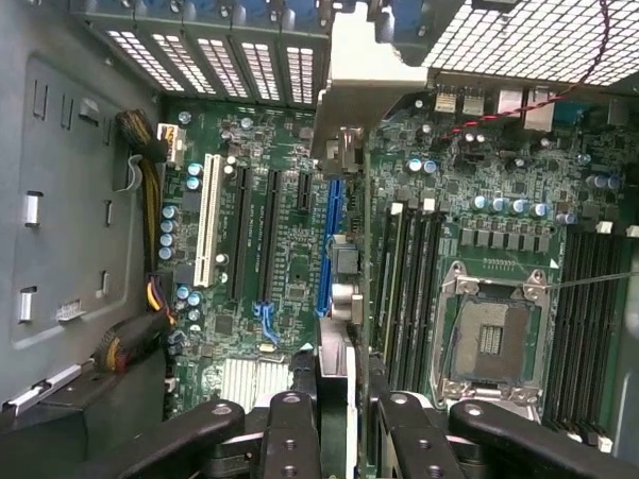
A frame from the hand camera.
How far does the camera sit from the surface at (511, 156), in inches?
approx. 11.1 in
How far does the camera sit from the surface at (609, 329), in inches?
approx. 11.2 in
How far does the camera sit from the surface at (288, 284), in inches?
approx. 11.1 in
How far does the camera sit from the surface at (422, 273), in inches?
approx. 11.1 in
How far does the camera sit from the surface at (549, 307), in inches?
approx. 11.2 in
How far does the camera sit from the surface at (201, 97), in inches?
approx. 10.8 in
